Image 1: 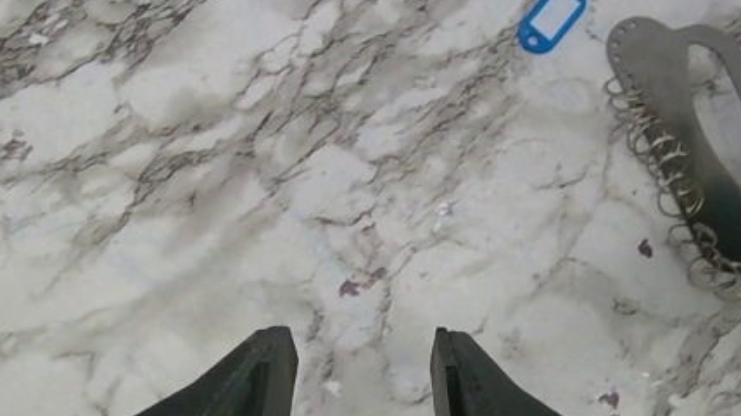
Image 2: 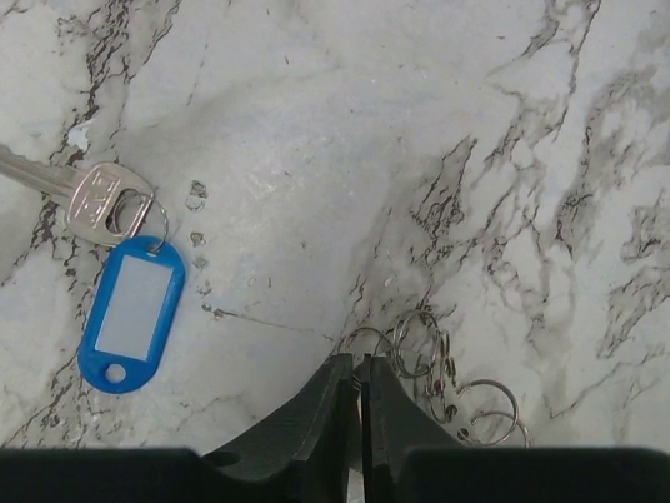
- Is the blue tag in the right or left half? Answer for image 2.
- left
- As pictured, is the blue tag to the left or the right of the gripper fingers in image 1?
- right
